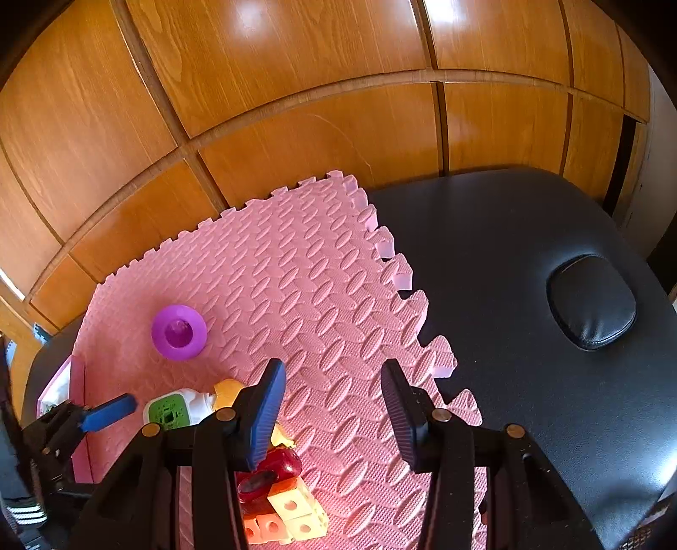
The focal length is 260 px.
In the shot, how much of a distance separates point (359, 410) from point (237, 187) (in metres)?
0.364

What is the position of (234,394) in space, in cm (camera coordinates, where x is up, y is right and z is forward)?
(-7.0, -7.0, 16.6)

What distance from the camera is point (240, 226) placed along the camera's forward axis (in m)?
0.345

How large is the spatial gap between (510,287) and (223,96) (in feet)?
1.364

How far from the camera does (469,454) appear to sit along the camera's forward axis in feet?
0.186

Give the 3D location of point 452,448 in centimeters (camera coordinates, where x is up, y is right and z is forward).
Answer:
(-4.5, 3.5, 6.1)

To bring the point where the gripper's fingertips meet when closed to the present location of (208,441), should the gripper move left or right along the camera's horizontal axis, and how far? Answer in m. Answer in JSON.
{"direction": "left", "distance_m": 0.037}

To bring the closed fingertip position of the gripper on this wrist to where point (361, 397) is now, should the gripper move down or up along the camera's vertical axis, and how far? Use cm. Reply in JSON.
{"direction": "down", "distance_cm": 3.5}

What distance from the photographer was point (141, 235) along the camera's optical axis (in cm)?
38.0

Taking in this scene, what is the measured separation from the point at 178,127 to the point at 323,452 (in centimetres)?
42.6

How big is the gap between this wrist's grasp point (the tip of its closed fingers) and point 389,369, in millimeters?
31

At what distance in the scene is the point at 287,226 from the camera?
0.315m

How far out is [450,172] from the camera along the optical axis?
0.397m

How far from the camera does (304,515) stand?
0.107 meters

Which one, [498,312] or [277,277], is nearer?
[498,312]

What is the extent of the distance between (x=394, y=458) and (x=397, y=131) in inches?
16.34

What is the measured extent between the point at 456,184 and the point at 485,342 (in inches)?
10.22

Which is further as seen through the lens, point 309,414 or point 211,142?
point 211,142

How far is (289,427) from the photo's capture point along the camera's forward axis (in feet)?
0.557

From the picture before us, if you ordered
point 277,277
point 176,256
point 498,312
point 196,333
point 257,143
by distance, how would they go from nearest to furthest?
point 498,312, point 196,333, point 277,277, point 257,143, point 176,256

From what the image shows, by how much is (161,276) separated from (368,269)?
11.99 inches

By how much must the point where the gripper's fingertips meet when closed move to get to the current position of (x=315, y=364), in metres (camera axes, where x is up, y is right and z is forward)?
(-0.017, -0.015, 0.067)

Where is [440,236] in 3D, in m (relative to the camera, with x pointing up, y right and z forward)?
(0.062, 0.113, 0.253)

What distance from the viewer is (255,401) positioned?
8.2 cm

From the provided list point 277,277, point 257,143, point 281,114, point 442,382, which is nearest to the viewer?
point 442,382

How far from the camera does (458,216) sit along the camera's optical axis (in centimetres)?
27.2

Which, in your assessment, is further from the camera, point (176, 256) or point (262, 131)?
point (176, 256)
